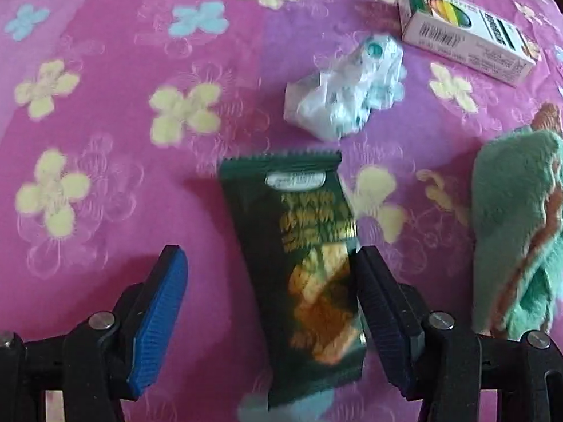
The distance from the camera to the dark green biscuit wrapper near (x=289, y=208) is 12 cm.
As the crow flies, the dark green biscuit wrapper near (x=289, y=208) to the white carton near (x=439, y=22) is 16 cm.
Along the camera's viewing axis, the white carton near (x=439, y=22) is 19 cm out.
The span of the dark green biscuit wrapper near (x=289, y=208) from edge to edge is 3 cm.
